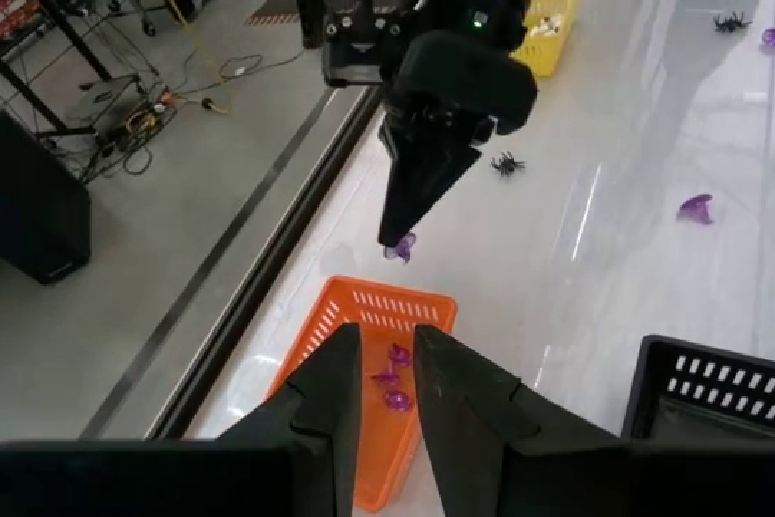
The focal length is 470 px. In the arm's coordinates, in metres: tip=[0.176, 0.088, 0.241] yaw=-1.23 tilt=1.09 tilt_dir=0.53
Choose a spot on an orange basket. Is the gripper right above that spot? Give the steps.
Orange basket: at (388, 308)
Going straight down, the gripper lands: below the picture
Error right in the picture ≈ -0.049 m
Error up in the picture ≈ 0.163 m
Picture right, in the arm's axes = (cos(yaw), sin(yaw)) = (cos(-1.23), sin(-1.23)) = (0.334, -0.942)
Picture up, in the arm's axes = (-sin(yaw), cos(yaw)) = (0.942, 0.334)
Move = error right × picture right + error up × picture up = -0.049 × (0.334, -0.942) + 0.163 × (0.942, 0.334) = (0.137, 0.101) m
Target = tip + move = (0.176, 0.088) + (0.137, 0.101) = (0.313, 0.189) m
Distance to move = √(0.137² + 0.101²) = 0.170 m
Lined up (within 0.02 m)? 0.170 ≥ 0.02, so no
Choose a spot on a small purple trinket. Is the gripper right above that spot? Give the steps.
Small purple trinket: at (693, 208)
Going straight down, the gripper lands: below the picture
Error right in the picture ≈ 0.202 m
Error up in the picture ≈ 0.220 m
Picture right, in the arm's axes = (cos(yaw), sin(yaw)) = (cos(-1.23), sin(-1.23)) = (0.334, -0.942)
Picture up, in the arm's axes = (-sin(yaw), cos(yaw)) = (0.942, 0.334)
Move = error right × picture right + error up × picture up = 0.202 × (0.334, -0.942) + 0.220 × (0.942, 0.334) = (0.275, -0.117) m
Target = tip + move = (0.176, 0.088) + (0.275, -0.117) = (0.451, -0.029) m
Distance to move = √(0.275² + (-0.117)²) = 0.299 m
Lined up (within 0.02 m)? 0.299 ≥ 0.02, so no
